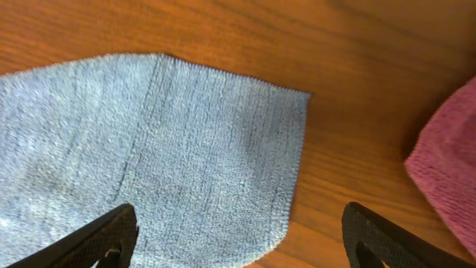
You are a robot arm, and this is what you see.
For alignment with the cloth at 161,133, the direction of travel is left.
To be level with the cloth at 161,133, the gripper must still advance 10 cm.
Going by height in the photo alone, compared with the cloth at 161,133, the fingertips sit lower.
